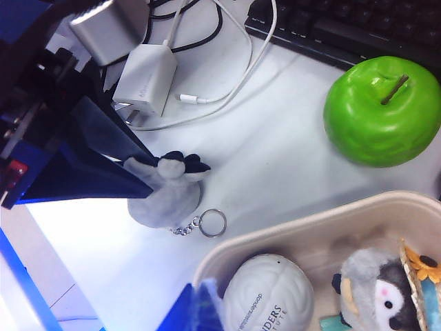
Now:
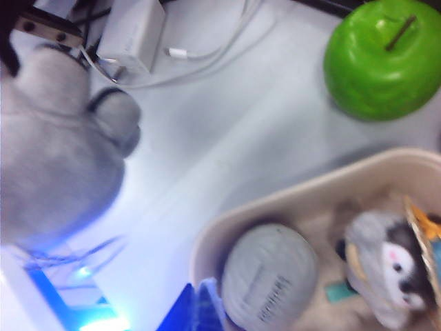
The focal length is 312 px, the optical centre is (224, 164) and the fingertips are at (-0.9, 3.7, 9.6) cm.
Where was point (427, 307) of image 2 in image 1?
out of view
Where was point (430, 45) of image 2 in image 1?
[422, 102]
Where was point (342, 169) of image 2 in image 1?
[341, 207]
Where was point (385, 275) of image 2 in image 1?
[376, 311]
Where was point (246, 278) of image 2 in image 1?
[244, 306]
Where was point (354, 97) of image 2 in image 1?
[352, 146]
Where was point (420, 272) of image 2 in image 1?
[409, 311]
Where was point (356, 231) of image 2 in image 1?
[352, 267]
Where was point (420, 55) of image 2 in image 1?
[414, 110]
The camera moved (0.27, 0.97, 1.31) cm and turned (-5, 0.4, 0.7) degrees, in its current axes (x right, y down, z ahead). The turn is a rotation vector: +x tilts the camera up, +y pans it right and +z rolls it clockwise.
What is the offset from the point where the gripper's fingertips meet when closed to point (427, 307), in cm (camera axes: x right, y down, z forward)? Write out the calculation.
Match in image 1: out of view, so can't triangulate
Estimated depth ≈ 16.9 cm
Right of the camera = (x − centre x) × depth / focal length = (427 − 224) × 16.9 / 312 = 11.0 cm
Down from the camera = (y − centre y) × depth / focal length = (307 − 164) × 16.9 / 312 = 7.7 cm
From the fingertips = (right, down, depth) − fingertips = (11.0, 7.7, 16.9) − (-0.9, 3.7, 9.6) = (11.9, 4.0, 7.3) cm
Would the fingertips close on that exact spot? no
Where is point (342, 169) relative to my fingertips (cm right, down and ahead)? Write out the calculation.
Match in image 1: (341, 207)
Lens distortion: small
Corrected for the turn = (341, 207) rotated by (5, -0.4, -0.7) degrees = (338, 178)
Shift in y = 178 − 169 = 9 px, too small to triangulate
Estimated depth ≈ 19.9 cm
Right of the camera = (x − centre x) × depth / focal length = (342 − 224) × 19.9 / 312 = 7.5 cm
Down from the camera = (y − centre y) × depth / focal length = (169 − 164) × 19.9 / 312 = 0.3 cm
From the fingertips = (right, down, depth) − fingertips = (7.5, 0.3, 19.9) − (-0.9, 3.7, 9.6) = (8.4, -3.4, 10.3) cm
Would the fingertips close on that exact spot? no
